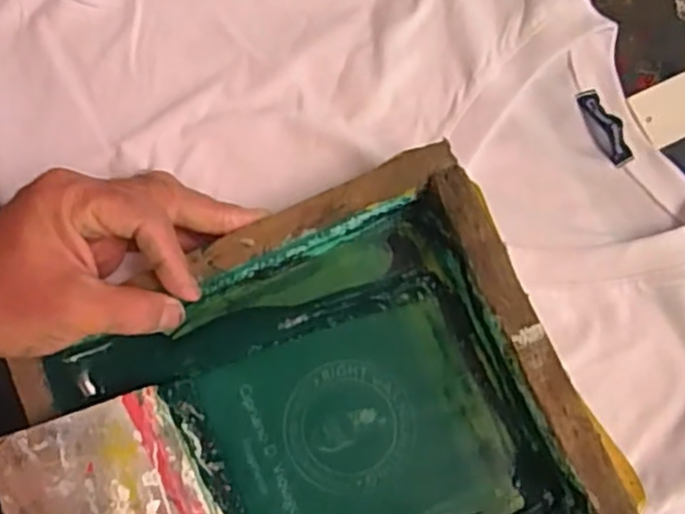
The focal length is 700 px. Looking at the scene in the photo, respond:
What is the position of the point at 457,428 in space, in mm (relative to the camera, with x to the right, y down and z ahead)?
(64, 96, 389)

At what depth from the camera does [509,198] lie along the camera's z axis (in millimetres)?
439

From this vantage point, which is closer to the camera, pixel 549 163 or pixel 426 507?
pixel 426 507

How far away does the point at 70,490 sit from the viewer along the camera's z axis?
1.085 ft

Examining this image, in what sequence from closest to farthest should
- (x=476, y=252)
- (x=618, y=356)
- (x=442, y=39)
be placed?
(x=476, y=252), (x=618, y=356), (x=442, y=39)

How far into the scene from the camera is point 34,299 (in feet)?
1.065

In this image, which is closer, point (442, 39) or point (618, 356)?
point (618, 356)

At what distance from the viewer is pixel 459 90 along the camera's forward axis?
1.478 feet

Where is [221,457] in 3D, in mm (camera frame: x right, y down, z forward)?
(-68, 114, 388)

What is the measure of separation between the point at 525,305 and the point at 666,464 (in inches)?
5.09

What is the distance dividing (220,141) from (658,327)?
0.938ft

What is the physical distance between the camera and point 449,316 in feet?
1.327

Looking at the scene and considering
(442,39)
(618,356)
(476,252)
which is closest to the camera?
(476,252)

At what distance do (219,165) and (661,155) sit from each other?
0.276 meters

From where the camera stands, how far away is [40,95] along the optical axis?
447mm

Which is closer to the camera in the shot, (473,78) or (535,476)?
(535,476)

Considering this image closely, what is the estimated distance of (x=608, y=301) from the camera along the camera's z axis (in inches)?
16.54

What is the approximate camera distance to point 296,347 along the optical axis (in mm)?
404

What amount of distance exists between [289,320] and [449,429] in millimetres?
110

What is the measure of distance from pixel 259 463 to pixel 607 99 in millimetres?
311

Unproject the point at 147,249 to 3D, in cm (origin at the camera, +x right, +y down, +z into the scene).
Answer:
(-9.8, -0.3, 34.9)

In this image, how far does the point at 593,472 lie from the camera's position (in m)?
0.341

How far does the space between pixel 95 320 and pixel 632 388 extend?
300 mm
